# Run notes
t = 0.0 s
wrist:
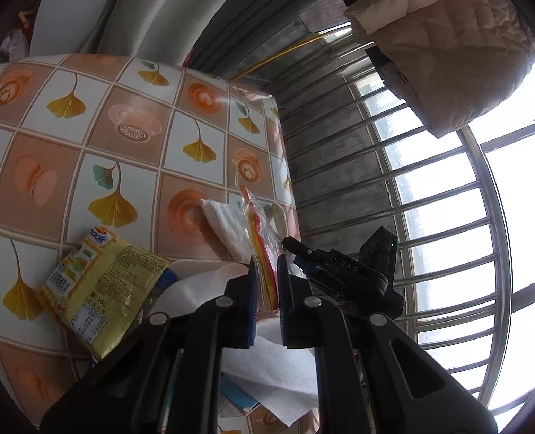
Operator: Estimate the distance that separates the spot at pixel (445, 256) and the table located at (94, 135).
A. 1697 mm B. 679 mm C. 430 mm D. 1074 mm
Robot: D. 1074 mm
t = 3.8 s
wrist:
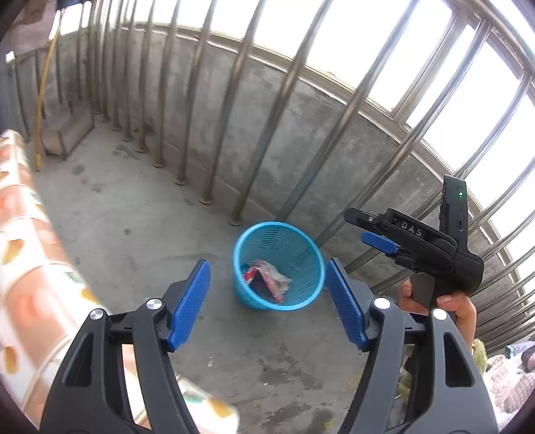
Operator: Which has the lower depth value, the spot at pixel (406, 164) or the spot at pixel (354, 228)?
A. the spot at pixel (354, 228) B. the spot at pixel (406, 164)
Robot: B. the spot at pixel (406, 164)
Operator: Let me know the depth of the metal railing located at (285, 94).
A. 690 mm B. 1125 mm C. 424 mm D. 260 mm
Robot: C. 424 mm
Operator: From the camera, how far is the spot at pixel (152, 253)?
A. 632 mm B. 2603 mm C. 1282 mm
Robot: A. 632 mm
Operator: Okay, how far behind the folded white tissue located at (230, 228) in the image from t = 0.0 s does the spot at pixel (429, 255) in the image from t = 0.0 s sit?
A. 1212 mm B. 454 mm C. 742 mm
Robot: B. 454 mm
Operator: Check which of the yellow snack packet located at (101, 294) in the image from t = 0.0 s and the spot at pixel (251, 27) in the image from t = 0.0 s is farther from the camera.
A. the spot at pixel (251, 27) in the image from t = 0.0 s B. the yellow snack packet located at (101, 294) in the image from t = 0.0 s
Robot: A. the spot at pixel (251, 27) in the image from t = 0.0 s
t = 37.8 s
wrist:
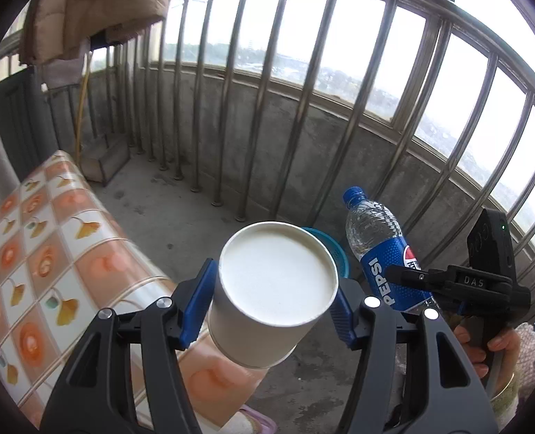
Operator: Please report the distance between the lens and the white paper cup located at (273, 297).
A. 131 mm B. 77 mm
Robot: B. 77 mm
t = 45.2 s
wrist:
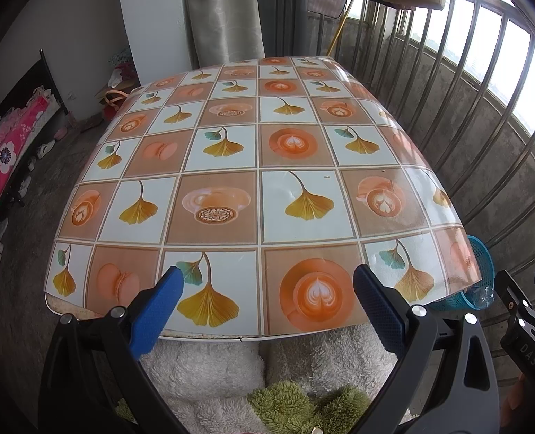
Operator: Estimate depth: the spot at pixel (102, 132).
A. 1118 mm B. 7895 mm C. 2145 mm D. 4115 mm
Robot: A. 1118 mm
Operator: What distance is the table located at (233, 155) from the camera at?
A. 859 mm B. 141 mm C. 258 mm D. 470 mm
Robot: C. 258 mm
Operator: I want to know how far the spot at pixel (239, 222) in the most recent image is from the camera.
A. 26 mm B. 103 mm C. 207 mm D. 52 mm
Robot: C. 207 mm
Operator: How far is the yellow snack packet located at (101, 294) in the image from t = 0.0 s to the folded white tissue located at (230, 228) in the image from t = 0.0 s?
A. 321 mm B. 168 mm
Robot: B. 168 mm
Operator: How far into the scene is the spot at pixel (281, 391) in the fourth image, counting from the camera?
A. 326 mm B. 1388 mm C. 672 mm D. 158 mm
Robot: D. 158 mm
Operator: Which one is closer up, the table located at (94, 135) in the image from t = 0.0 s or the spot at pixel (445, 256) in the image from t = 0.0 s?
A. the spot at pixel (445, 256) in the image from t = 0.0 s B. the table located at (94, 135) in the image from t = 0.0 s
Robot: B. the table located at (94, 135) in the image from t = 0.0 s
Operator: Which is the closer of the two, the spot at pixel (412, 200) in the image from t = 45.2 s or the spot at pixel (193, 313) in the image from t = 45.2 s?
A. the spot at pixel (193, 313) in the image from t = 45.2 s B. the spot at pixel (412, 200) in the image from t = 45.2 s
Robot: A. the spot at pixel (193, 313) in the image from t = 45.2 s
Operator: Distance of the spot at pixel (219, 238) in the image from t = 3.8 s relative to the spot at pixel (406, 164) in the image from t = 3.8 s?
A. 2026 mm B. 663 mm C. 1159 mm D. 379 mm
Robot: B. 663 mm
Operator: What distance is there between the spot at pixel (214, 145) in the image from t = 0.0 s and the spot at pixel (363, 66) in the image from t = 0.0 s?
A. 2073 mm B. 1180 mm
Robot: B. 1180 mm
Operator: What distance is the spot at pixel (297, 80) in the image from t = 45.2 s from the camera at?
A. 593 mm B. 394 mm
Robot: B. 394 mm
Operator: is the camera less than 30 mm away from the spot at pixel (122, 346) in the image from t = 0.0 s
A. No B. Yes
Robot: A. No
